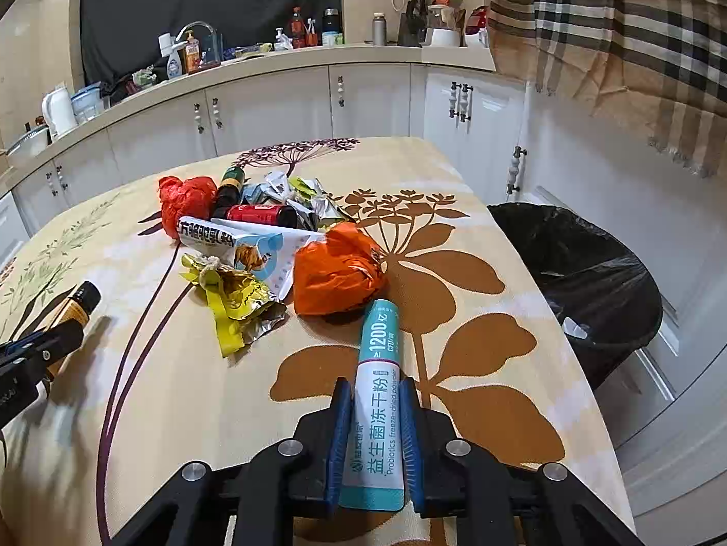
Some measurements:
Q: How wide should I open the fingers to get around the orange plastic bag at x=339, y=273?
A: 0.041m, roughly.
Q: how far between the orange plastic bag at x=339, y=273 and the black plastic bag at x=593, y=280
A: Approximately 0.406m.
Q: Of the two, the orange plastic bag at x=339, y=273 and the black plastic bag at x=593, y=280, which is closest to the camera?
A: I'd say the orange plastic bag.
